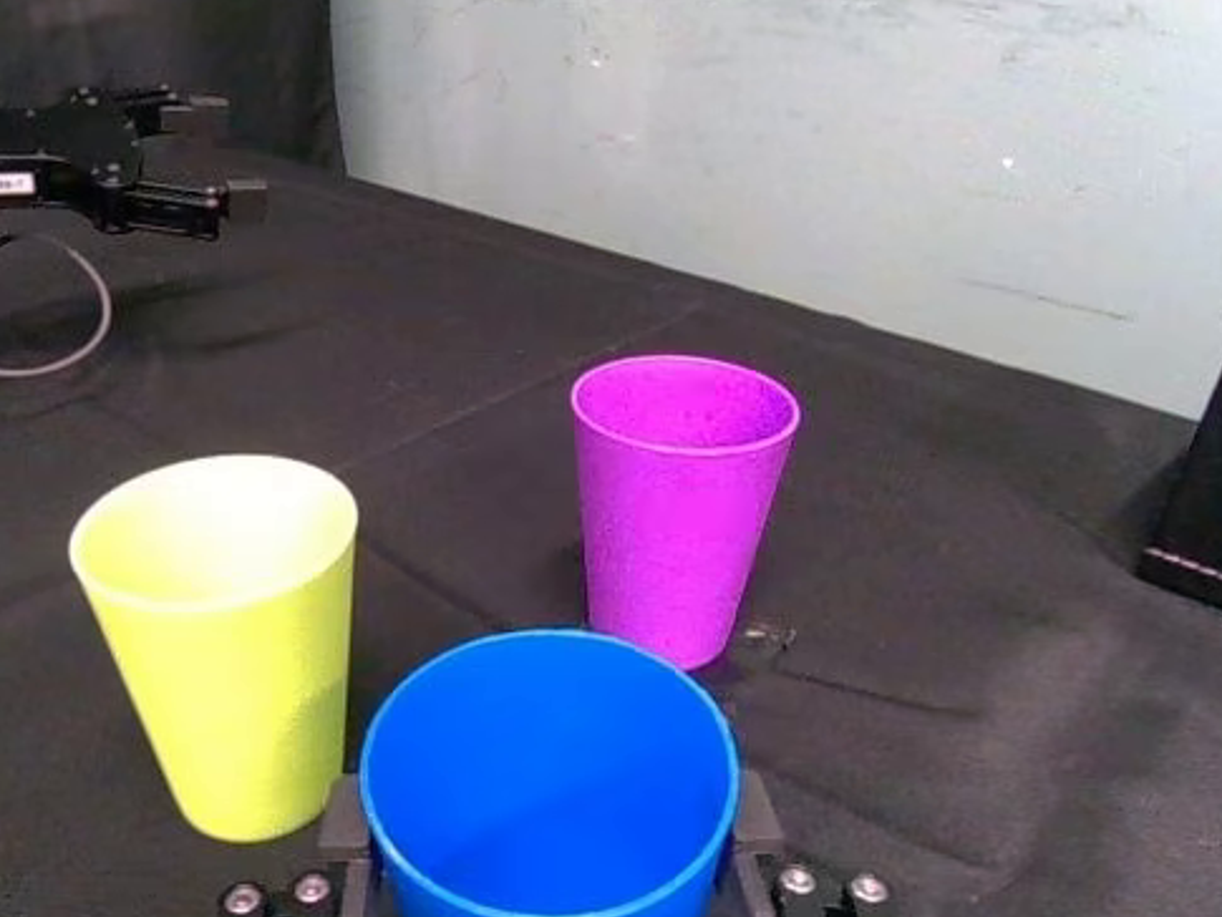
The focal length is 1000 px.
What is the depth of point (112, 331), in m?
0.545
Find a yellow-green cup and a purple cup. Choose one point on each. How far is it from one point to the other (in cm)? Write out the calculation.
Yellow-green cup: at (212, 565), depth ≈ 25.6 cm
Purple cup: at (671, 578), depth ≈ 28.0 cm
Offset in the image plane ≈ 12.3 cm
Depth offset = 28.0 - 25.6 = 2.4 cm
Total distance = √(offset in the image plane² + depth offset²) = √(12.3² + 2.4²) = 12.5 cm
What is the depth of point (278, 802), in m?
0.243
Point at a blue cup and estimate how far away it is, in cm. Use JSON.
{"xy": [550, 769], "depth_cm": 19.0}
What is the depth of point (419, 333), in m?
0.543
